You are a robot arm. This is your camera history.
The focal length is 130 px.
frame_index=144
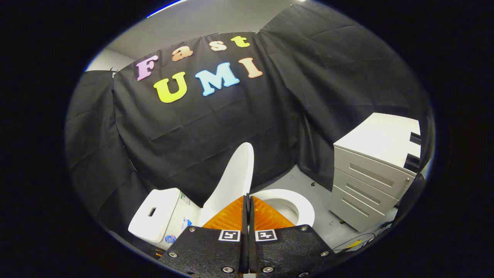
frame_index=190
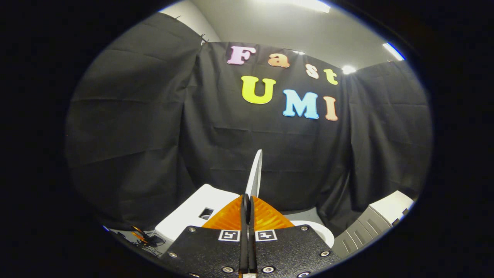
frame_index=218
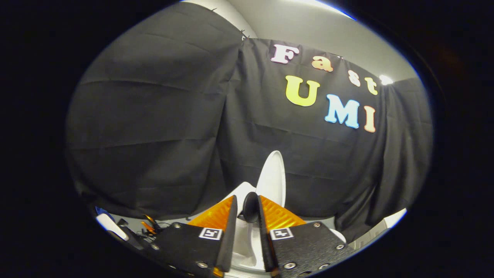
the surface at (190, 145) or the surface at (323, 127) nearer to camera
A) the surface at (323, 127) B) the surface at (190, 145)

B

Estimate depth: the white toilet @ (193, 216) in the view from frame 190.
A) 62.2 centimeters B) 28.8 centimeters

B

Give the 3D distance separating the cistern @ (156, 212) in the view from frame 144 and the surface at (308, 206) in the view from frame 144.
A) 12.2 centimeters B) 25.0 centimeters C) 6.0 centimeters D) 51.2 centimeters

D

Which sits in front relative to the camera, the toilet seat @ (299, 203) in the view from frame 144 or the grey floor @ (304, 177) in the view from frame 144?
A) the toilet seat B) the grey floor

A

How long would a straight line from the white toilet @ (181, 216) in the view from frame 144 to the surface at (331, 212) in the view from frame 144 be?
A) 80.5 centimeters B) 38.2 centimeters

A

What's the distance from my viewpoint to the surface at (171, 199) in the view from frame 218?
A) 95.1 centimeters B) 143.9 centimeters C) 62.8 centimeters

C

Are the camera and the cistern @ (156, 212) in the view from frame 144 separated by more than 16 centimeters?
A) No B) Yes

B

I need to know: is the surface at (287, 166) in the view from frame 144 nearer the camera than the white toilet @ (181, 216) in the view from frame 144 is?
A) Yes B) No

B

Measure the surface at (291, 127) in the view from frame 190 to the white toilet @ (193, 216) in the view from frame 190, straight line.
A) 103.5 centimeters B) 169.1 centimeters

A

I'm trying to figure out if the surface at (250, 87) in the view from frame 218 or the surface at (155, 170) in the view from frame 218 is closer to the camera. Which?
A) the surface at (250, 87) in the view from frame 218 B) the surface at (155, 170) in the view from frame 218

B

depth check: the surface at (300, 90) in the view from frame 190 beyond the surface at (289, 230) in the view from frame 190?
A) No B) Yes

B

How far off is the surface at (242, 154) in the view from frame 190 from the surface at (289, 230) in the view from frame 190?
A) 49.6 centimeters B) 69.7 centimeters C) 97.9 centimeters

C

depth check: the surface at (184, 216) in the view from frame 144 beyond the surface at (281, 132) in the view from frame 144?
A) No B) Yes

A

